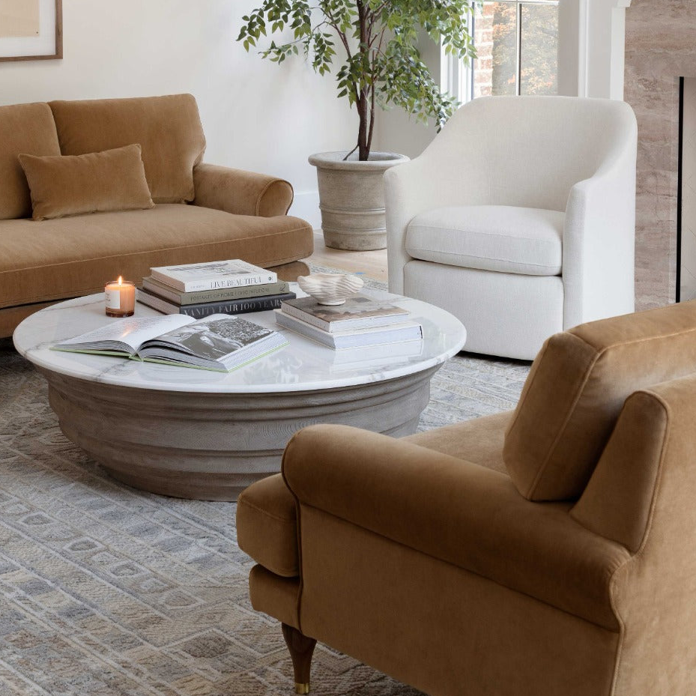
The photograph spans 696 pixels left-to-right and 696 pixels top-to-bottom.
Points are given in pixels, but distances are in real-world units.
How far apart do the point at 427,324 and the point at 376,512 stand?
1.57 metres

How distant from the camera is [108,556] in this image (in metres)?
2.83

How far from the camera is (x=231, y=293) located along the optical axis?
11.5 ft

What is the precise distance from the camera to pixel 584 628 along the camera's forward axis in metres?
1.69

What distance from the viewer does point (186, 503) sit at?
316cm

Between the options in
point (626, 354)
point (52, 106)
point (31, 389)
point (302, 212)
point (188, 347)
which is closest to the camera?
point (626, 354)

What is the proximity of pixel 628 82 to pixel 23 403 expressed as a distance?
2817 mm

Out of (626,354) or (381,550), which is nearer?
(626,354)

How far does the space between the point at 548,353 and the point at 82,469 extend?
1.98 m

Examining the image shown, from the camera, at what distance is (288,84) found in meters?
6.41

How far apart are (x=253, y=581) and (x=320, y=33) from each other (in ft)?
14.8

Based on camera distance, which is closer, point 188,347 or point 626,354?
point 626,354

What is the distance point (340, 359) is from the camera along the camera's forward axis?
10.1 feet

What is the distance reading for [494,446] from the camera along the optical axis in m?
2.23

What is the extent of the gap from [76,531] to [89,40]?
327 centimetres

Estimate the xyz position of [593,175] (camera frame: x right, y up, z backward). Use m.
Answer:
(0.82, 0.58, -4.22)

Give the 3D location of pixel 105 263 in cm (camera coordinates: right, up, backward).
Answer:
(-84, 29, -434)

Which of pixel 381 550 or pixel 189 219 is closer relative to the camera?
pixel 381 550

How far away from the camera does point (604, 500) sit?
1652mm

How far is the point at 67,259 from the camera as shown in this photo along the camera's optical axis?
4255 millimetres

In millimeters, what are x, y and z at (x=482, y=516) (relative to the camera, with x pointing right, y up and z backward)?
(190, -237, -1780)

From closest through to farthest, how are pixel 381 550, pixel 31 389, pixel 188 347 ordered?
pixel 381 550, pixel 188 347, pixel 31 389

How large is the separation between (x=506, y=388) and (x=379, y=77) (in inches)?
94.8
